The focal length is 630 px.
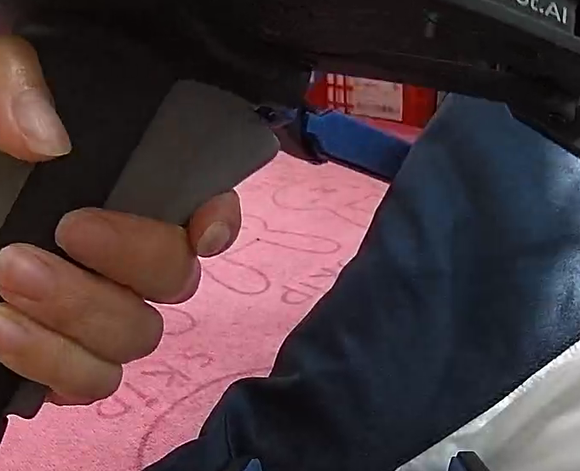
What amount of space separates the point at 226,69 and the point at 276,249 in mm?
218

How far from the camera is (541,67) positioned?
0.124 meters

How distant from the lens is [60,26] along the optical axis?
0.123 metres

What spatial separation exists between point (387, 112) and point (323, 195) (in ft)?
0.674

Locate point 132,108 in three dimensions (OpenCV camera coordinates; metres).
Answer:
(-0.034, -0.028, 0.135)

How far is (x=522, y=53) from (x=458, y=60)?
1.4cm

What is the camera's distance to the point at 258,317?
0.918 feet

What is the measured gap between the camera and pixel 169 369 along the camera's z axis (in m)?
0.245

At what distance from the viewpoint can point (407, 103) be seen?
0.577m

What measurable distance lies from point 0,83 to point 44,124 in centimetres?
1.3

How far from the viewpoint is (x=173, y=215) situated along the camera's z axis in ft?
0.496

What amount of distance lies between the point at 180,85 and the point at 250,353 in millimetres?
141

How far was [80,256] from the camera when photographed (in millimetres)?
136

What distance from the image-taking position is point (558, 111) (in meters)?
0.143

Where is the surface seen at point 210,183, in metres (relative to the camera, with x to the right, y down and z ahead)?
(-0.019, -0.013, 0.154)

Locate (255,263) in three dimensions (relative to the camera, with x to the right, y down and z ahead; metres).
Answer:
(-0.018, 0.014, 0.331)

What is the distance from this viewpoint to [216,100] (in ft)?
0.463
